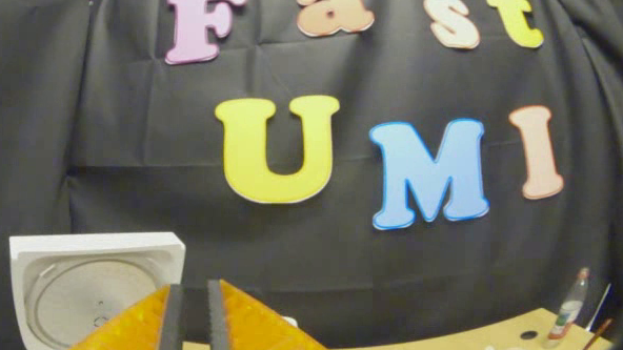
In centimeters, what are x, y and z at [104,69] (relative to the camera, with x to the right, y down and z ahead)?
(-74.2, -44.2, 100.3)

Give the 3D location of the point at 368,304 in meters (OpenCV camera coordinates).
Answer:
(0.188, 0.402, 0.876)

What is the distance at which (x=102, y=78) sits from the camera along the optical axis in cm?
99.7

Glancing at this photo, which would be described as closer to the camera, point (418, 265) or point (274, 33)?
point (418, 265)

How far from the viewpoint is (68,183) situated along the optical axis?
928 mm

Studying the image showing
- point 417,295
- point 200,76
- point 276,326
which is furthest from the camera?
point 200,76

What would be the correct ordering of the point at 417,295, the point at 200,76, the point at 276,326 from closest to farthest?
the point at 276,326 < the point at 417,295 < the point at 200,76

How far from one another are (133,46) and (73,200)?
68.5 centimetres

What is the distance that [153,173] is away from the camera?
92.3 cm

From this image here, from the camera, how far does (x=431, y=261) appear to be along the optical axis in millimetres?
886

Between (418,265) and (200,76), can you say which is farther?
(200,76)

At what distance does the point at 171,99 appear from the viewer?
0.970 m

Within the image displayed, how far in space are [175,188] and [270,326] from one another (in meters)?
0.886

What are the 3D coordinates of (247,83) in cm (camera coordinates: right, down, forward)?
(-18.5, -31.4, 97.0)

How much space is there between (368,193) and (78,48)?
4.049 feet

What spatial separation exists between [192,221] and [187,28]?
758 millimetres

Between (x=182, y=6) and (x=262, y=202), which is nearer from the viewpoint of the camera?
(x=262, y=202)

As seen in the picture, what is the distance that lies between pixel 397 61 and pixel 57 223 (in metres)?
1.258

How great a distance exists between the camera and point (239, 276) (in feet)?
2.884

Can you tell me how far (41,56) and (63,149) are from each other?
399mm

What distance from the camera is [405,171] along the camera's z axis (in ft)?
3.018

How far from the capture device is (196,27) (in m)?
1.020

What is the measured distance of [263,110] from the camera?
37.20 inches
